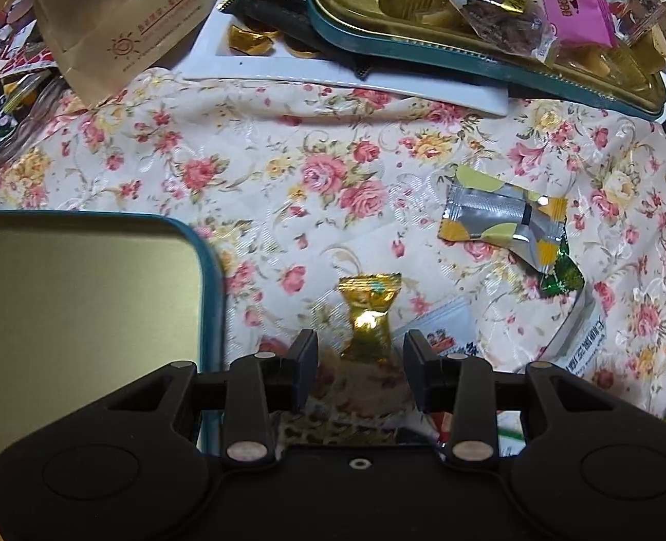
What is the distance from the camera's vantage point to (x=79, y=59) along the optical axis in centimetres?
20.0

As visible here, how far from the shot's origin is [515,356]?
0.662 ft

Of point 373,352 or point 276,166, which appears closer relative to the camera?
point 373,352

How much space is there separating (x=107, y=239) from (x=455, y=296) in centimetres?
22.0

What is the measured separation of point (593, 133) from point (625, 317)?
5.02 inches

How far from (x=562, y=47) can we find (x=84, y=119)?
1.089 feet

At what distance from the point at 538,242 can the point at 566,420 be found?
0.157 meters

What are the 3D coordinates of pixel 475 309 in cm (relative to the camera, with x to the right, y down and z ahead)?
(8.1, 2.3, 20.8)

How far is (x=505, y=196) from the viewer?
0.205m

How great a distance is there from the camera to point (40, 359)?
0.207m

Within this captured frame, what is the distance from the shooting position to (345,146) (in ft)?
0.752

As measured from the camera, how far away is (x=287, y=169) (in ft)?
0.746

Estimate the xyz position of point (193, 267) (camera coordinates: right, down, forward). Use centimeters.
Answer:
(-8.1, -0.1, 21.5)

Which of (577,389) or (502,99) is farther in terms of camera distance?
(502,99)

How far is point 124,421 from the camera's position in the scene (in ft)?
0.216

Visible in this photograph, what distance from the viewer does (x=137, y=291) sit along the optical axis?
0.214m

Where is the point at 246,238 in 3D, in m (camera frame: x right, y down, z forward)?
(-0.051, -0.018, 0.219)

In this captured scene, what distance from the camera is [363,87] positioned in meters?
0.217

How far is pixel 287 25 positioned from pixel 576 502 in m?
0.276

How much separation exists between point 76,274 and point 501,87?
0.310m

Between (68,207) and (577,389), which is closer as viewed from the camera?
(577,389)
